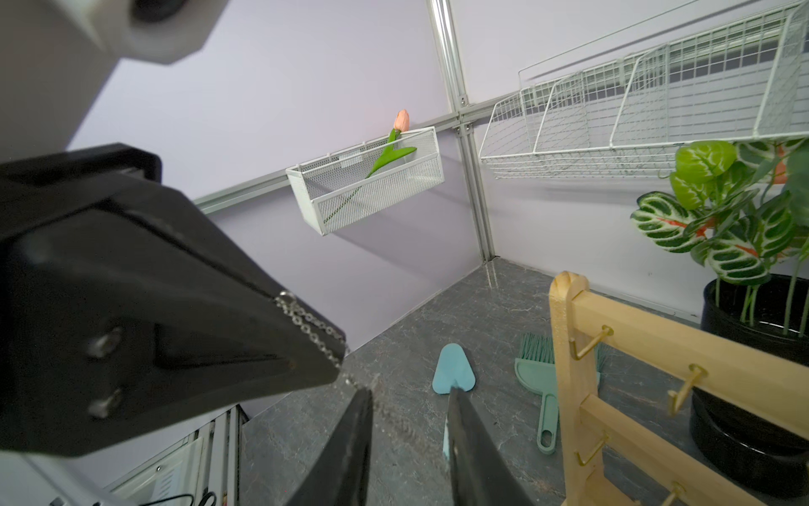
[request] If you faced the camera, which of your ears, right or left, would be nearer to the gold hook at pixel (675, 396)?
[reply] left
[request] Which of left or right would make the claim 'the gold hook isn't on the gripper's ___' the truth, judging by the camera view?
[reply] left
